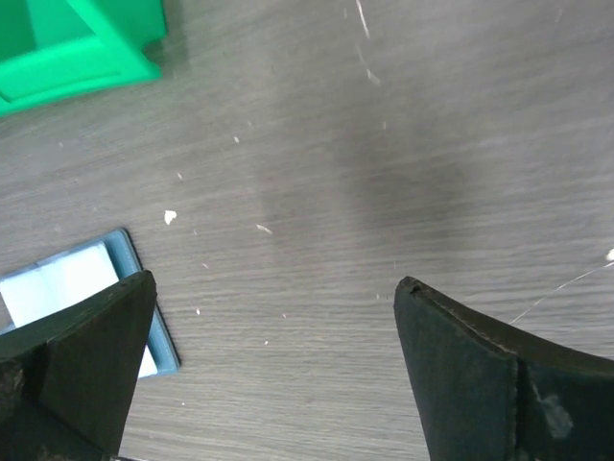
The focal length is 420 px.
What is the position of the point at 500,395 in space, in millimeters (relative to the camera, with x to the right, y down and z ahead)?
(37, 32, 81)

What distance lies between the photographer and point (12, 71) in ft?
0.690

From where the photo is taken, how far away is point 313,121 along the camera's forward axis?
0.205m

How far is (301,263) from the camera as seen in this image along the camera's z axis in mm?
225

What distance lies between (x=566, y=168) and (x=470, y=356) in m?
0.117

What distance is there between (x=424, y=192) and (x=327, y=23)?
0.293ft

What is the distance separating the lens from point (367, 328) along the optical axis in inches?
8.70

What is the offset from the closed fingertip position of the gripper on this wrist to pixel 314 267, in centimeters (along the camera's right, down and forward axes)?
(1.6, 0.0, 7.5)

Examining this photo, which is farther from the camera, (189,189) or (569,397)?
(189,189)

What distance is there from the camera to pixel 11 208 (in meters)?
0.303

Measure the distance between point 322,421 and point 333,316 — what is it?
70 mm

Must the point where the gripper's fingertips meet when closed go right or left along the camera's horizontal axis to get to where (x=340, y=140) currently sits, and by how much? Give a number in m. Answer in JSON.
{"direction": "right", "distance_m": 0.028}

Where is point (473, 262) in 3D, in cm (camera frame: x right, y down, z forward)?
(7.6, 1.5, 19.4)

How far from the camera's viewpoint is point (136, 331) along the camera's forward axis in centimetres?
13.0

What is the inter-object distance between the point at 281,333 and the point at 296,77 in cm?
14.0

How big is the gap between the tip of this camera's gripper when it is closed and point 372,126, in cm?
9.3

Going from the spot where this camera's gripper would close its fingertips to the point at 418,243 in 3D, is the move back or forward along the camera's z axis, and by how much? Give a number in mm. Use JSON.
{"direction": "forward", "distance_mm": 52}

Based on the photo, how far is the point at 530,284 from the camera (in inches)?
7.40

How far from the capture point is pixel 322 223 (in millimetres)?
216

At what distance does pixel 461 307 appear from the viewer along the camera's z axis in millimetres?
113

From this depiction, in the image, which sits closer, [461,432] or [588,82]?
[461,432]

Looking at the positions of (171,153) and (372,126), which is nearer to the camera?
(372,126)

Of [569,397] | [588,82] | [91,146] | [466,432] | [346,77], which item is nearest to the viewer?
[569,397]

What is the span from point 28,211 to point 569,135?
338 millimetres

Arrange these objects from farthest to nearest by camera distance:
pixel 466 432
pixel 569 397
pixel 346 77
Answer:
1. pixel 346 77
2. pixel 466 432
3. pixel 569 397

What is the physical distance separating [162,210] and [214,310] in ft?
0.229

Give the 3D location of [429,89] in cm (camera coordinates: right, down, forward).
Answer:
(5.3, -6.1, 18.3)
